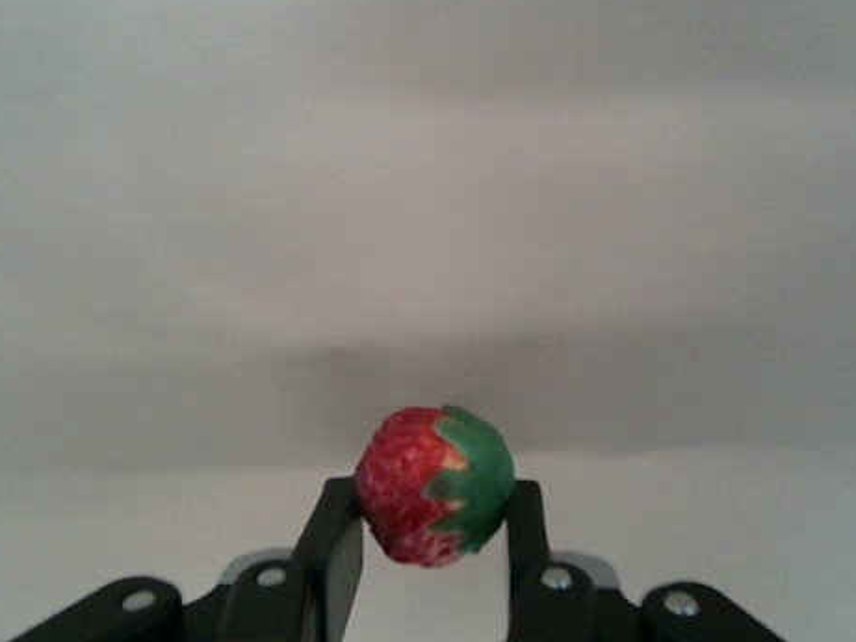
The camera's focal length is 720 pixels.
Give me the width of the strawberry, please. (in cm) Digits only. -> 3
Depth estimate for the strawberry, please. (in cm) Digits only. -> 14
